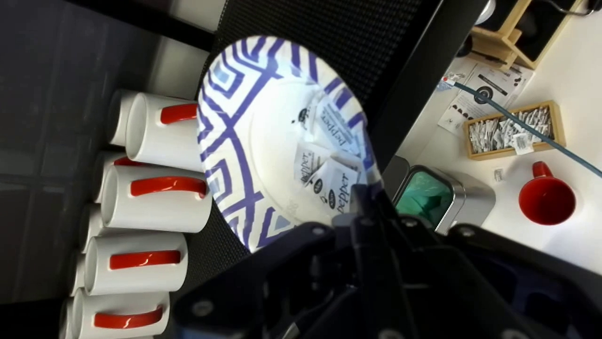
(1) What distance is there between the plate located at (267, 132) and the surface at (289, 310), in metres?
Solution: 0.123 m.
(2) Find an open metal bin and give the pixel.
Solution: (465, 198)
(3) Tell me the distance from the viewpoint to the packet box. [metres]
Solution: 0.736 m.
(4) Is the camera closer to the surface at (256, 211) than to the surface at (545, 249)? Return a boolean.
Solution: True
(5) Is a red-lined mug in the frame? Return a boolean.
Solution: True
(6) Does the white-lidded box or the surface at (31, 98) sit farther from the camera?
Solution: I can't find the white-lidded box in this picture.
